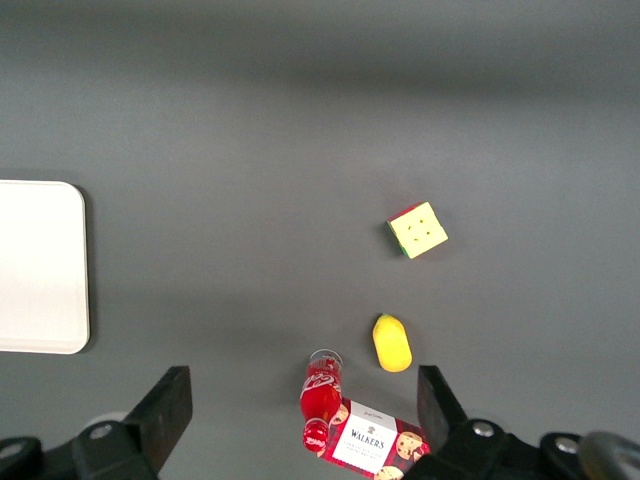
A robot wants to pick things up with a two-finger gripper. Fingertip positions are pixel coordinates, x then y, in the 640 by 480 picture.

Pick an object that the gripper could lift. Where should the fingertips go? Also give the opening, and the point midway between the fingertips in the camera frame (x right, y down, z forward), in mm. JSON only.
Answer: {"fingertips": [[368, 345], [411, 335]], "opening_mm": 66, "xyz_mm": [96, 147, 565]}

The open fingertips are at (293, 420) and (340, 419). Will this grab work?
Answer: Yes

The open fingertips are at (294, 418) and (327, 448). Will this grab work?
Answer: Yes

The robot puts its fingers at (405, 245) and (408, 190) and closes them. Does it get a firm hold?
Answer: No

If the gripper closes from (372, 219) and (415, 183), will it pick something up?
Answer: No

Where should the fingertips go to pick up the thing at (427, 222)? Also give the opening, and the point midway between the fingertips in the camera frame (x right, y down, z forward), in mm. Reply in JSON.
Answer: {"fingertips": [[389, 242], [438, 215]], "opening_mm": 77, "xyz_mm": [125, -16, 537]}

